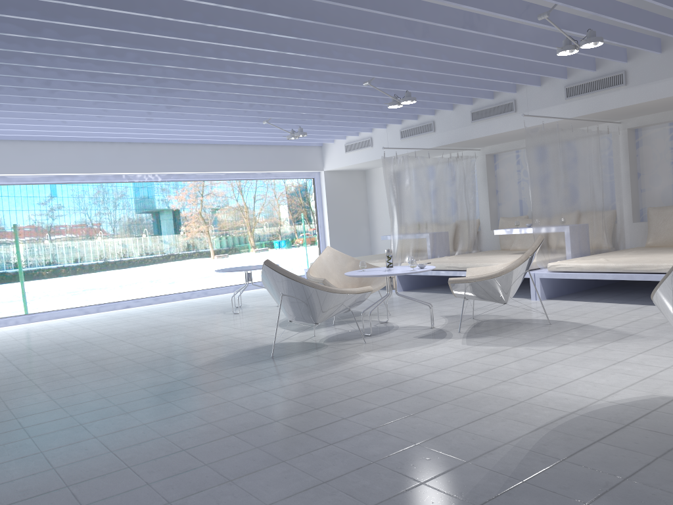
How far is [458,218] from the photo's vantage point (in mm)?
8811

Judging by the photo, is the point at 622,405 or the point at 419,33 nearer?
the point at 622,405

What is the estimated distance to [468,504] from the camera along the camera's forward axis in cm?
197

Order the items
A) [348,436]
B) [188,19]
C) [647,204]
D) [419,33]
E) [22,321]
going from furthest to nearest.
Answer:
[22,321], [647,204], [419,33], [188,19], [348,436]

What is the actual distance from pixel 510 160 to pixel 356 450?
23.9 ft

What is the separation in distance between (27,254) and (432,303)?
668 cm

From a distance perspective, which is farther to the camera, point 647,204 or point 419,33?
point 647,204

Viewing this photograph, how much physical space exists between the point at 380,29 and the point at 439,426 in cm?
318

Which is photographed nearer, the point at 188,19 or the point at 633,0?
the point at 188,19

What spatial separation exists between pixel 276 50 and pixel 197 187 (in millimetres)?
6692

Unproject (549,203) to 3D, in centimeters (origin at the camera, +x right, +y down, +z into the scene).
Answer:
(233, -54, 639)

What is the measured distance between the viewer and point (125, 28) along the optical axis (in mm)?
4091

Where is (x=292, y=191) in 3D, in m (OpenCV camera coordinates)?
(-0.95, -1.31, 12.44)

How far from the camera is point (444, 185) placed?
8.60 metres

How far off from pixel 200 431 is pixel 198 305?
5570 mm

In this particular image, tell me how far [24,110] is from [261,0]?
3613 mm

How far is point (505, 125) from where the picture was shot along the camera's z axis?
24.7 ft

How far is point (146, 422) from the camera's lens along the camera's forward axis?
315cm

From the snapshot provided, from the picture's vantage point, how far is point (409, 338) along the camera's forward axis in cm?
478

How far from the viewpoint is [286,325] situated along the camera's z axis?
5.98 m

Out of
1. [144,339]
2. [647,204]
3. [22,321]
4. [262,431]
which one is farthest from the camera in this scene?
[22,321]

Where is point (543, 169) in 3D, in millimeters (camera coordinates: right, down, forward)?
(2264, -908, 6364)

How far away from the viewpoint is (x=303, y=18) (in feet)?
13.6
